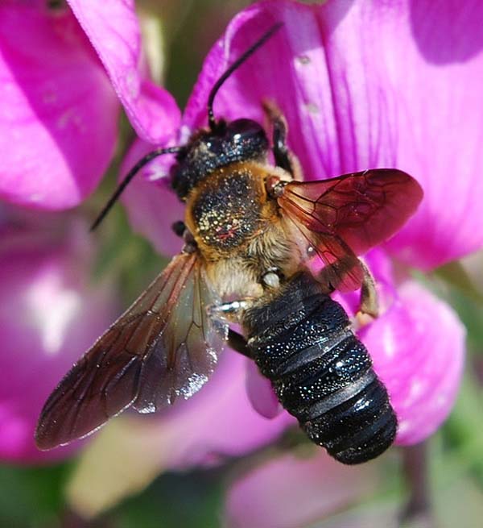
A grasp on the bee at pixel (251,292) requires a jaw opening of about 25 millimetres.
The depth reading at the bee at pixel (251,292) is 115 millimetres.
